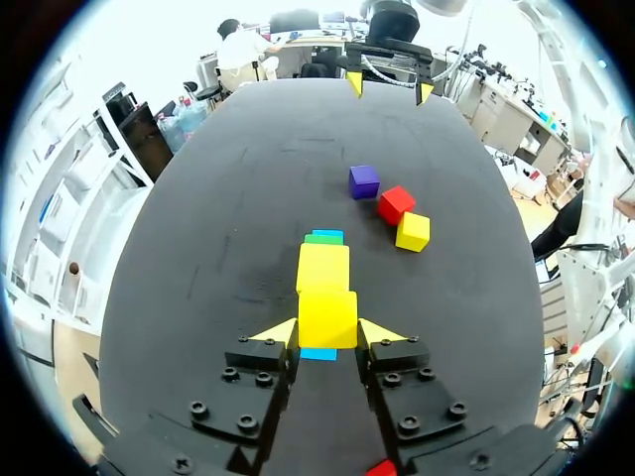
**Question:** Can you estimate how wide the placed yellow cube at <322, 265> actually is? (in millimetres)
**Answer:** about 30 mm

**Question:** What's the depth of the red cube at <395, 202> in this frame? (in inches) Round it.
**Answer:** about 9 in

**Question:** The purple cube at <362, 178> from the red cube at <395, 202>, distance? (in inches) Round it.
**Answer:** about 2 in

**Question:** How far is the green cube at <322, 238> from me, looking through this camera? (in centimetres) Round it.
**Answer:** about 17 cm

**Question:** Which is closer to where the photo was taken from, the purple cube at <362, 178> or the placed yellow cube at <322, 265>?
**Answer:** the placed yellow cube

